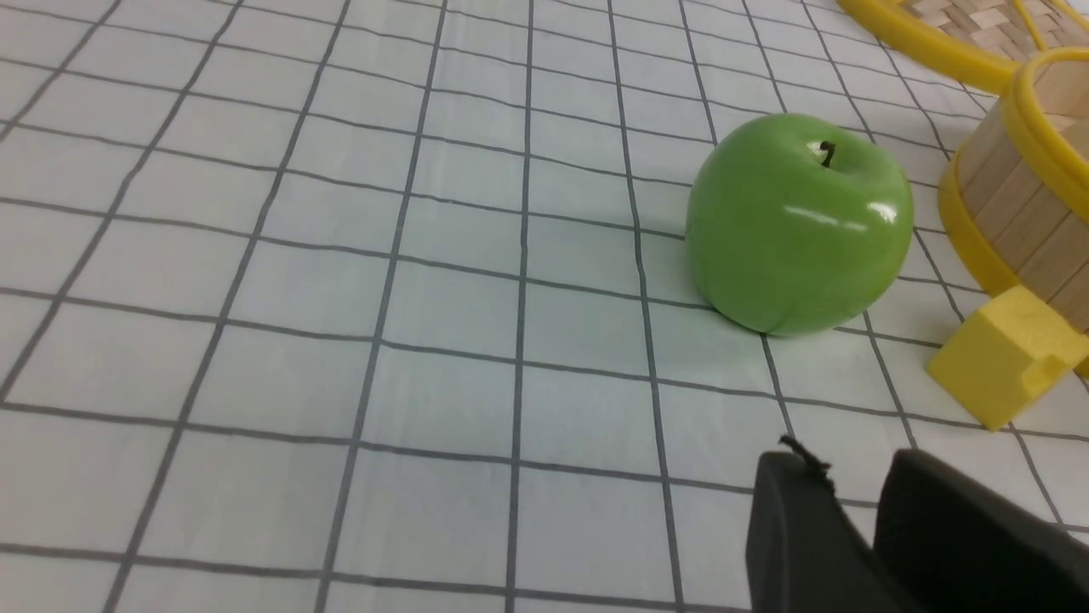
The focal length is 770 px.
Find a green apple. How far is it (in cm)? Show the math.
Position in the image: (800, 224)
Opposite edges: (693, 185), (897, 271)
Size in the image = sqrt((897 - 693)^2 + (271 - 185)^2) = 221 px
Actual size ≈ 7.7 cm
Depth = focal length * actual size / size in the image = 770 * 7.7 / 221 = 26.8 cm
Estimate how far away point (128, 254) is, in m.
0.256
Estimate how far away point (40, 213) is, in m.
0.260
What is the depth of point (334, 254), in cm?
27.6
